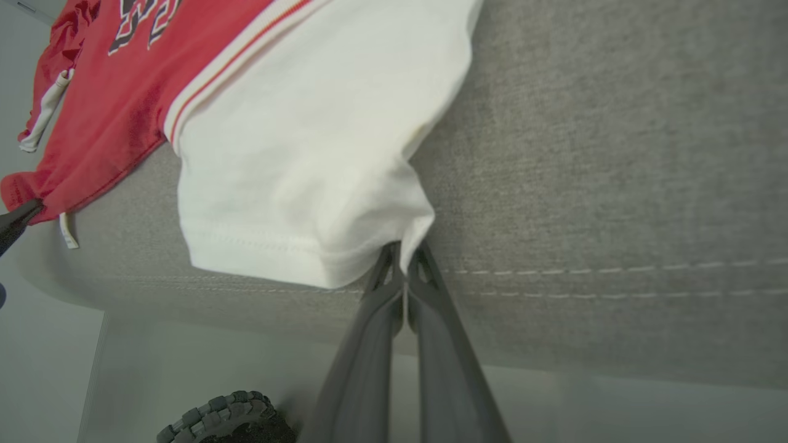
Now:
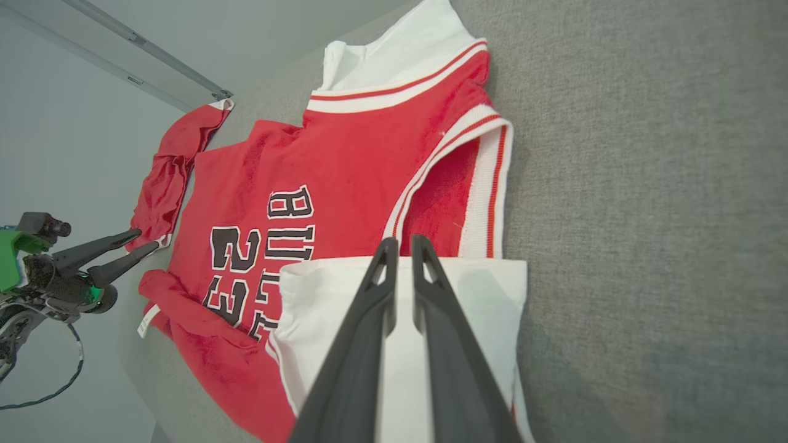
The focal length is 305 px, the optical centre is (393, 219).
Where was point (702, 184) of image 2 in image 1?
out of view
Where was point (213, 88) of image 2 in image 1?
hidden
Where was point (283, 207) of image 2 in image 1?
out of view
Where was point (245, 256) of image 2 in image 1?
out of view
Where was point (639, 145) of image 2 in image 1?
out of view
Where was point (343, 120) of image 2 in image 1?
out of view
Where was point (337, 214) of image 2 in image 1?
out of view
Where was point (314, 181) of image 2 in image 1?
out of view
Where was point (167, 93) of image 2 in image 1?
hidden
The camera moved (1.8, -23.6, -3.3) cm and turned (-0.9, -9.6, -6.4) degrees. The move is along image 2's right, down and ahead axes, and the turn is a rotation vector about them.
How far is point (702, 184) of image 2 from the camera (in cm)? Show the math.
Match in image 1: out of view, so can't triangulate
Depth by eye: about 10.4 cm
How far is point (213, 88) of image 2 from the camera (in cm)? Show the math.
Match in image 1: hidden, so can't triangulate
Depth by eye: about 100.0 cm
